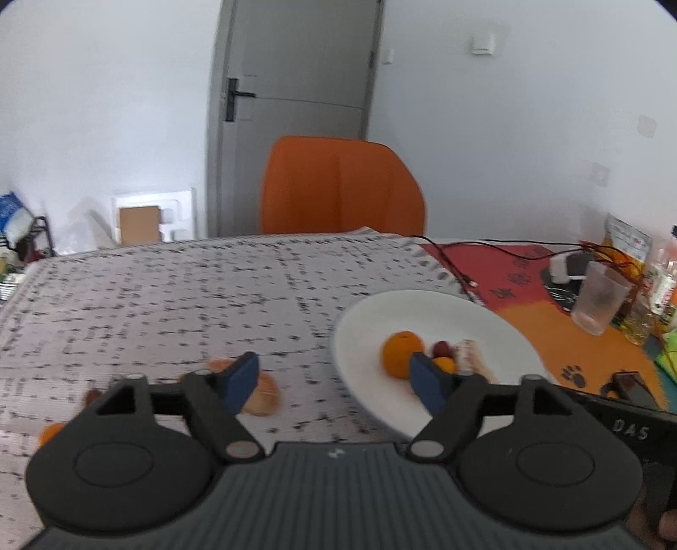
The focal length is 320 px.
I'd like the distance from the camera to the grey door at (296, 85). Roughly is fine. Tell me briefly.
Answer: The grey door at (296, 85) lies at roughly 1.41 meters from the camera.
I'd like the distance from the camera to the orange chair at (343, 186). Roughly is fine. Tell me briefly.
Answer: The orange chair at (343, 186) lies at roughly 0.82 meters from the camera.
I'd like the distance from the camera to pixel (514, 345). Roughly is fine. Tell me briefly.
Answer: Pixel (514, 345) lies at roughly 0.29 meters from the camera.
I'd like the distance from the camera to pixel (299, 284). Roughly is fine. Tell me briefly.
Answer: Pixel (299, 284) lies at roughly 0.39 meters from the camera.
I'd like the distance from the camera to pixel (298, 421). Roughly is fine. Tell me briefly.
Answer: Pixel (298, 421) lies at roughly 0.22 meters from the camera.
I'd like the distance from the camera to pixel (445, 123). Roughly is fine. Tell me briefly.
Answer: Pixel (445, 123) lies at roughly 1.09 meters from the camera.
